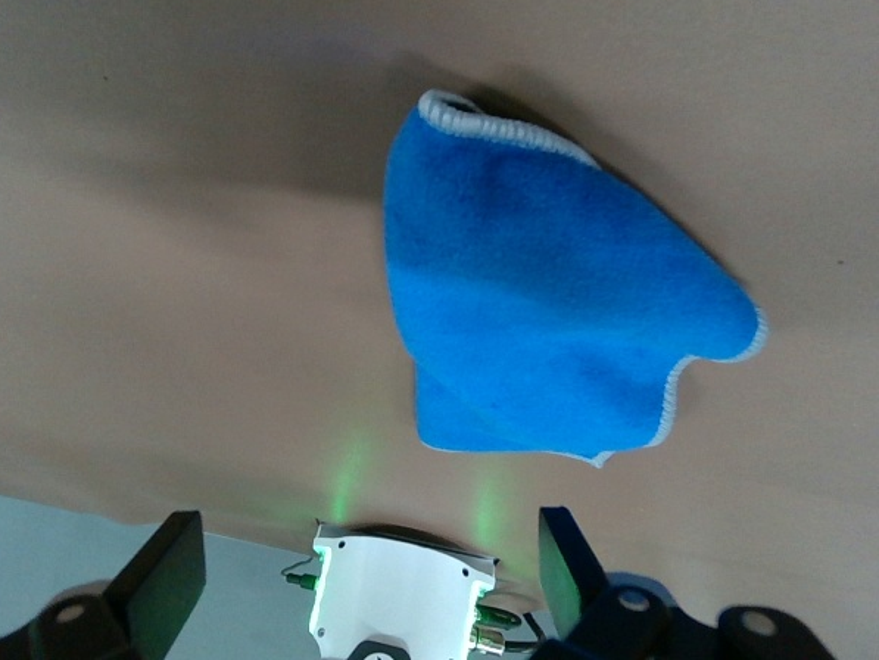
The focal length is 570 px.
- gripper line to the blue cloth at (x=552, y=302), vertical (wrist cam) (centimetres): up by 5.9
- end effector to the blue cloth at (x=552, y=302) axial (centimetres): 2.1
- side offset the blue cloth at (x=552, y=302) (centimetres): right by 5.5
